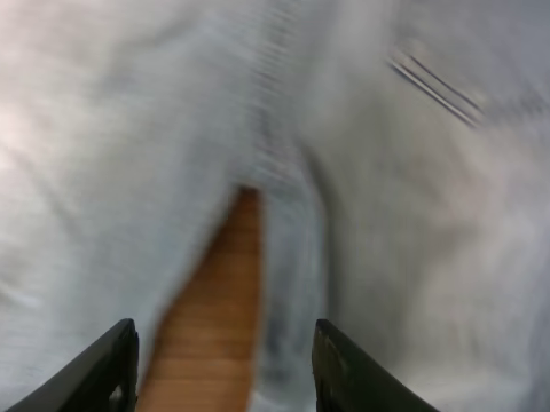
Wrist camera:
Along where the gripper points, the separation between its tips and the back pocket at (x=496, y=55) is 15.4 cm.
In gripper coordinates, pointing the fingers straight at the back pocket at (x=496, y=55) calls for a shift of 15.2 cm right and 5.8 cm up.
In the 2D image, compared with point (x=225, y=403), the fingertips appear higher.
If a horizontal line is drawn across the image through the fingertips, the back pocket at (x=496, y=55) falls above it.
